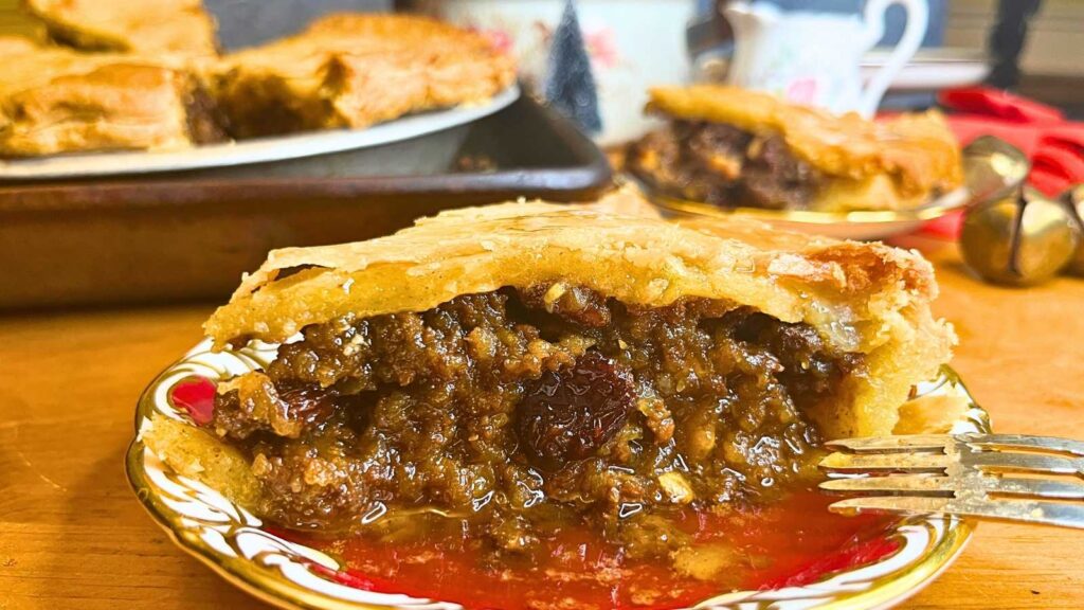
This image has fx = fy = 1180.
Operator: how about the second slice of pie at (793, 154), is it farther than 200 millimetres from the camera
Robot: yep
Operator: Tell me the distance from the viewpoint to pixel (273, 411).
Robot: That's 214 millimetres.
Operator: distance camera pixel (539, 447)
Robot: Close to 225 millimetres.
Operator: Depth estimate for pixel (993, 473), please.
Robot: I'd estimate 211 millimetres.
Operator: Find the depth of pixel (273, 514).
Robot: It's 214 millimetres away.
